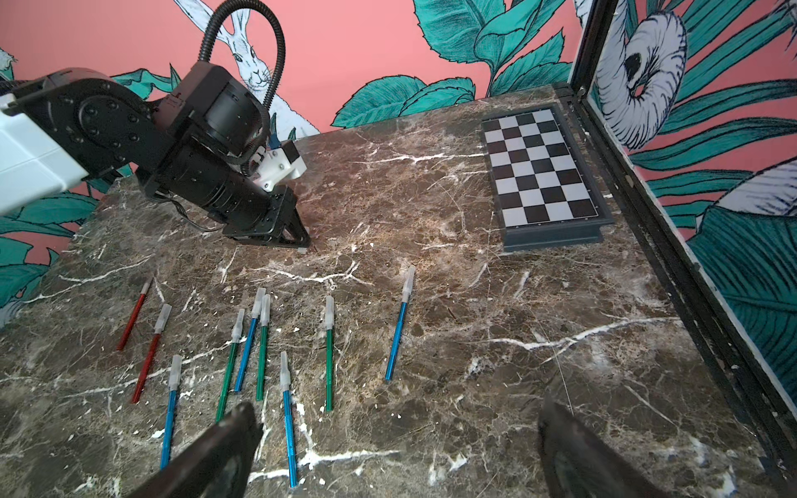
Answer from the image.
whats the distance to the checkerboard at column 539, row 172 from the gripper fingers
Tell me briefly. About 0.410 meters.
